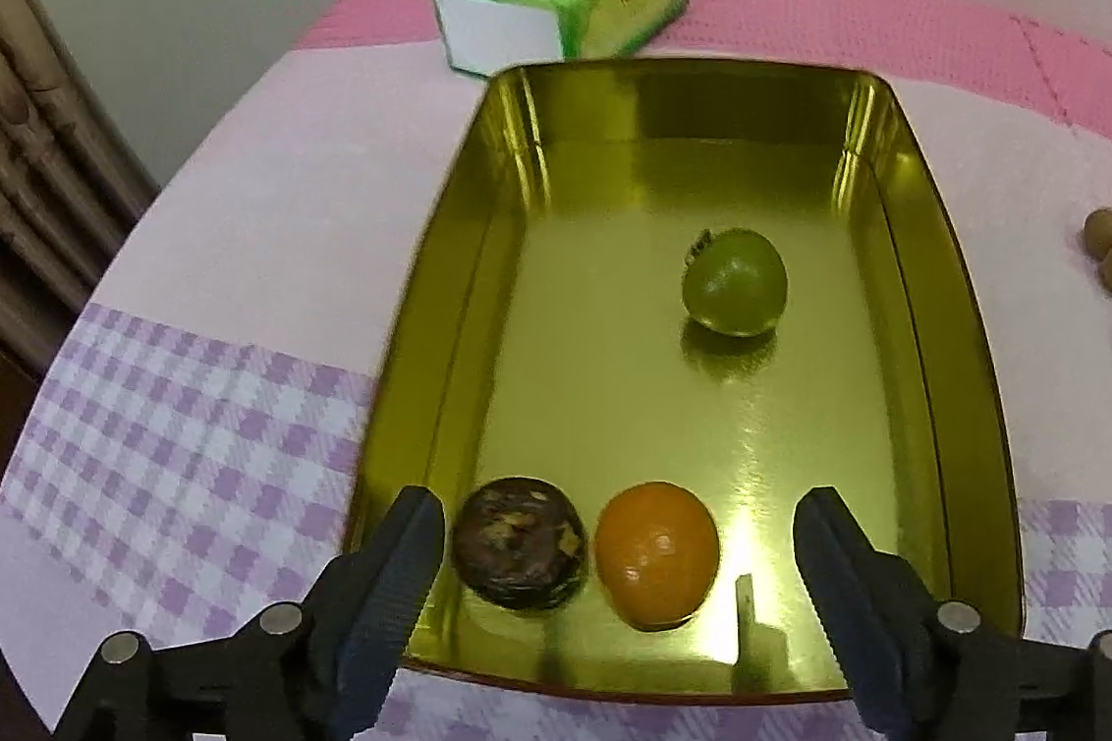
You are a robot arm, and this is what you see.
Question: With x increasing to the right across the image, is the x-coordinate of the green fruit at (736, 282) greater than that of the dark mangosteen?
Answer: Yes.

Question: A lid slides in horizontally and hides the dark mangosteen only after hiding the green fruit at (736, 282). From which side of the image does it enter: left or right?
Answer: Right.

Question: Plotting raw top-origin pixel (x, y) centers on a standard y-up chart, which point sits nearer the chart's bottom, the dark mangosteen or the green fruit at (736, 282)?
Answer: The green fruit.

